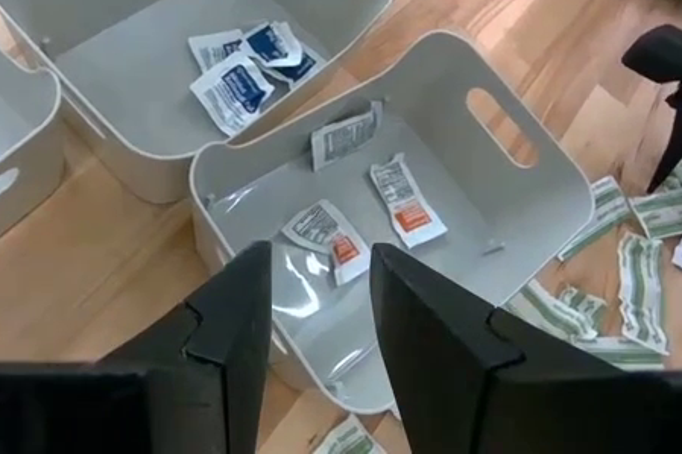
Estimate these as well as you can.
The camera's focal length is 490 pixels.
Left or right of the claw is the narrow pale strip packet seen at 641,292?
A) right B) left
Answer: A)
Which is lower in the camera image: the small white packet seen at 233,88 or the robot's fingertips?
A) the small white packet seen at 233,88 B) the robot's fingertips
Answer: B)
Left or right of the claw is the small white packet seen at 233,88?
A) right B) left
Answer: B)
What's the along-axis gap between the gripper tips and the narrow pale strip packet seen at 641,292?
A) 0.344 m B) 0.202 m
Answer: B)
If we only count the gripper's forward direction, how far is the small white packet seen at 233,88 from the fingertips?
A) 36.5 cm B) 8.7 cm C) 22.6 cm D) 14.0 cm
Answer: C)
